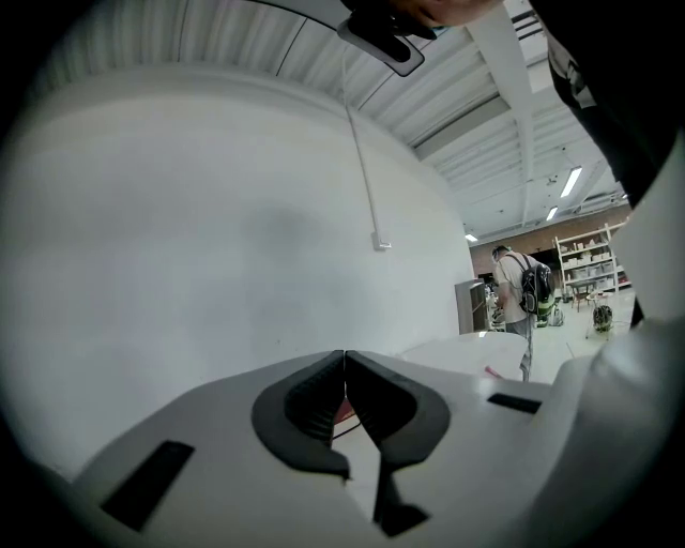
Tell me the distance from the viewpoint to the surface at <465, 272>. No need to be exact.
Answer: ~166 cm.
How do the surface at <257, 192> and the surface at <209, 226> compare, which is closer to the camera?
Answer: The surface at <209, 226>.
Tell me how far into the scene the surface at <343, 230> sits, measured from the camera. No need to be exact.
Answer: ~71 cm.
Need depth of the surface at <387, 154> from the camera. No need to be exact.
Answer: ~119 cm.
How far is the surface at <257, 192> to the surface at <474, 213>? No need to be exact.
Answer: ~413 cm.
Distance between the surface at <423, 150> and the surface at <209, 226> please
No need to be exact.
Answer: ~203 cm.
